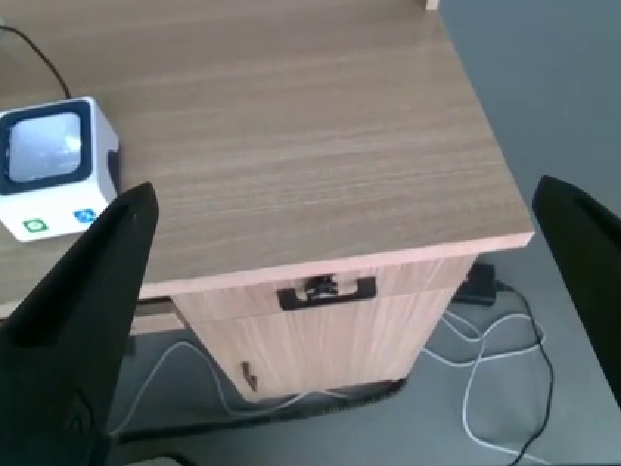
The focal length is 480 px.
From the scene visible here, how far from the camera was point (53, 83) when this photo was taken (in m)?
0.562

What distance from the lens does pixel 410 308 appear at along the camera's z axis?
24.91 inches

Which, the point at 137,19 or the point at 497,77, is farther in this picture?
the point at 497,77

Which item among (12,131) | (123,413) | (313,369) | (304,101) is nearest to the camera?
(12,131)

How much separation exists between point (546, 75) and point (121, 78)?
1456mm

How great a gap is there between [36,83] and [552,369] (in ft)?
3.734

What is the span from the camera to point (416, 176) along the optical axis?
494mm

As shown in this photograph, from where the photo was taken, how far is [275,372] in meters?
0.821

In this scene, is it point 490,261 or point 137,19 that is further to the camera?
point 490,261

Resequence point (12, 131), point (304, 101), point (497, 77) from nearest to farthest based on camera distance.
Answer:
point (12, 131), point (304, 101), point (497, 77)

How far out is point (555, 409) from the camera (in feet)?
3.521

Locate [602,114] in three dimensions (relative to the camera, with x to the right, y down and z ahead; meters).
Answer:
(0.896, -0.365, 1.494)

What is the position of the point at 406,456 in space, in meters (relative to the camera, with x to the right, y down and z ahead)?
(0.199, 0.465, 1.028)

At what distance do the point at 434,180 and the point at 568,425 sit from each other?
0.848 meters

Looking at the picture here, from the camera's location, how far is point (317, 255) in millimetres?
452

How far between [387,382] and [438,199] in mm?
724

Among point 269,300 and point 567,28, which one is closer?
point 269,300

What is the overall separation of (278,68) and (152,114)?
6.09 inches

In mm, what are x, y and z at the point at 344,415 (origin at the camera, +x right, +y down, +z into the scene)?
(73, 394, 1069)

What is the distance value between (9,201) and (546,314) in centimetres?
114.6

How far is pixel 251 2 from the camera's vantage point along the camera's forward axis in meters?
0.634

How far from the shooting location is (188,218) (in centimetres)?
46.8

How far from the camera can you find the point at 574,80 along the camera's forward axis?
5.142ft
